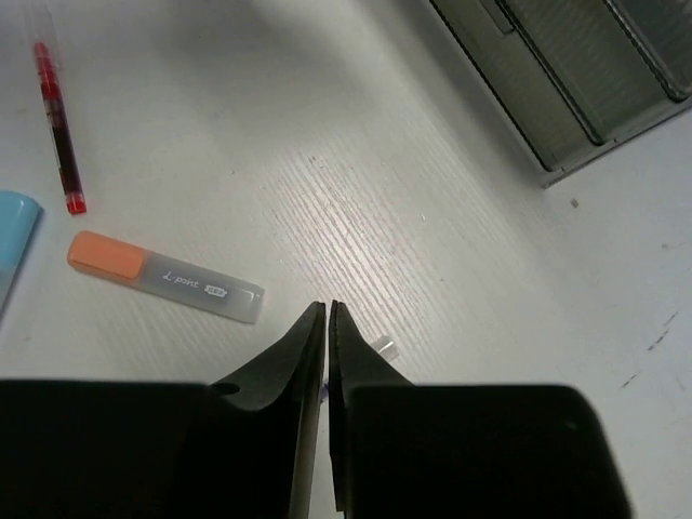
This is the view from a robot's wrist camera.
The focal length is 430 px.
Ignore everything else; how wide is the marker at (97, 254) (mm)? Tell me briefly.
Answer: Looks like 23 millimeters.
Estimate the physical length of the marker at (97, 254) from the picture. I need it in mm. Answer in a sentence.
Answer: I'd put the marker at (97, 254) at 116 millimeters.
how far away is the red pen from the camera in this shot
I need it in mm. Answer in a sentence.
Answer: It's about 267 millimeters away.
